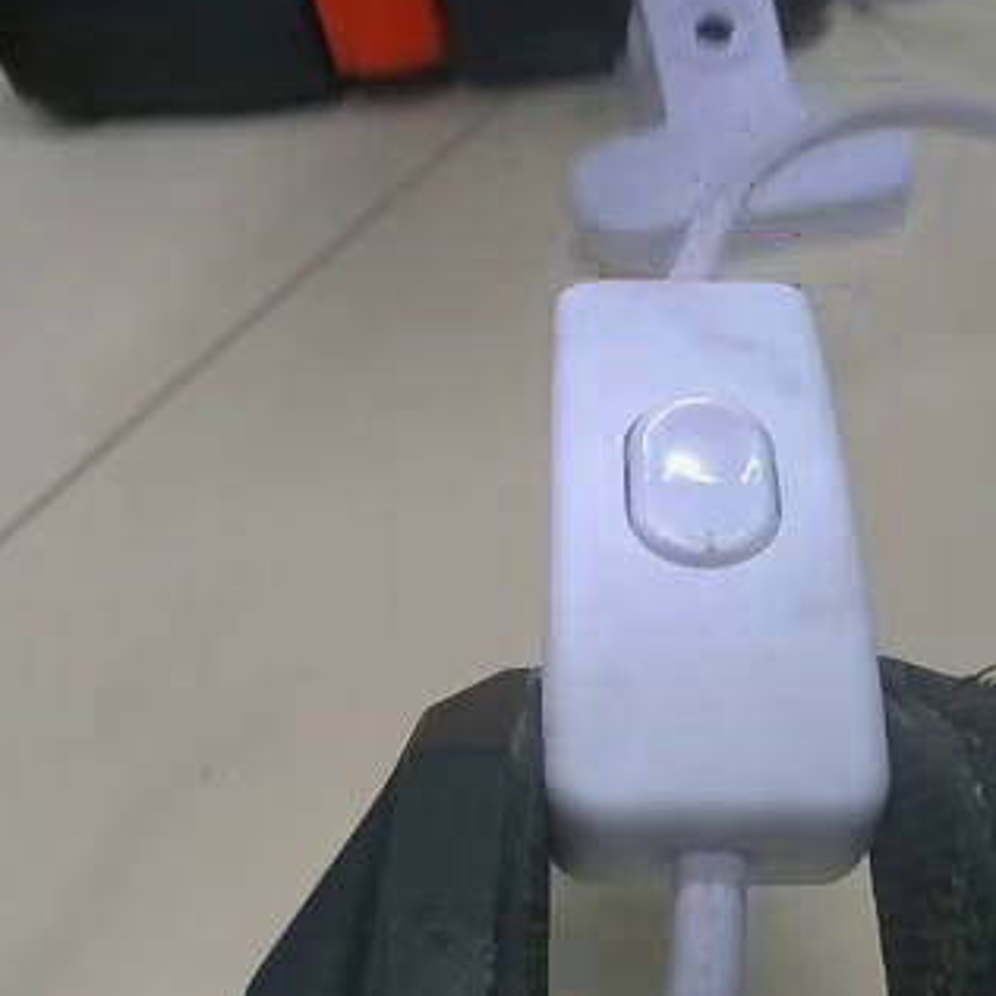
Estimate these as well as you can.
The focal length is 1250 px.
### Splitting the photo down the middle, which half would be safe to throw away if the oval rocker button seen at (704, 477) is needed, right or left? Answer in JSON.
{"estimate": "left"}

### Photographed from the same distance, which would take up more pixels in the image, the switch or the oval rocker button seen at (704, 477)? Answer in JSON.
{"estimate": "the switch"}

### Suppose the switch moved straight down the image without any sideways drift. Would it end up in the right half of the frame? Answer in JSON.
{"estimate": "yes"}

### Claim one says the oval rocker button seen at (704, 477) is the smaller object; claim two says the switch is the smaller object. Which is right, claim one or claim two? Answer in JSON.
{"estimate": "claim one"}

